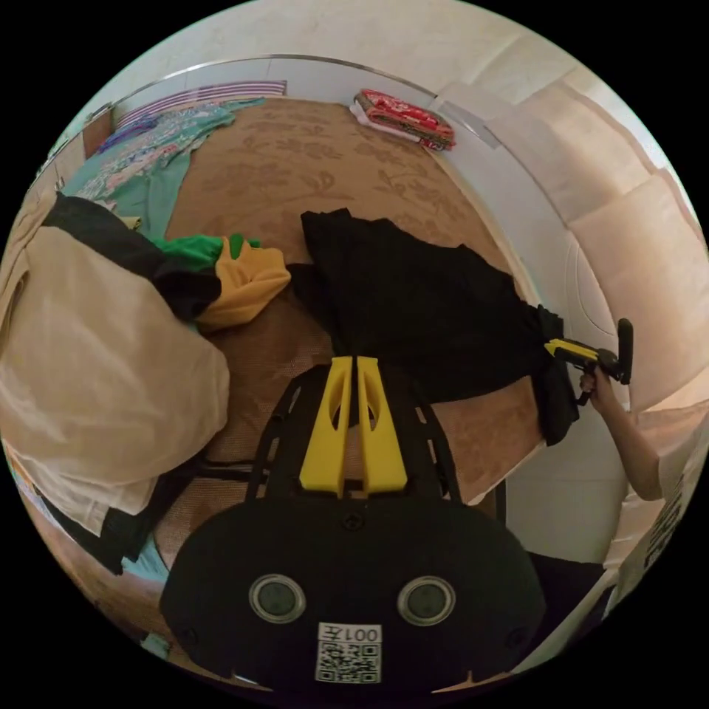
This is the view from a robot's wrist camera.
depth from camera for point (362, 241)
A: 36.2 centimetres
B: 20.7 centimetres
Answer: A
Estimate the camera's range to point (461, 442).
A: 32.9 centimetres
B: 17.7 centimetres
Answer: A
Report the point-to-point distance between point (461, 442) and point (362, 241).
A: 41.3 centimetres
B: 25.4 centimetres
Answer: A
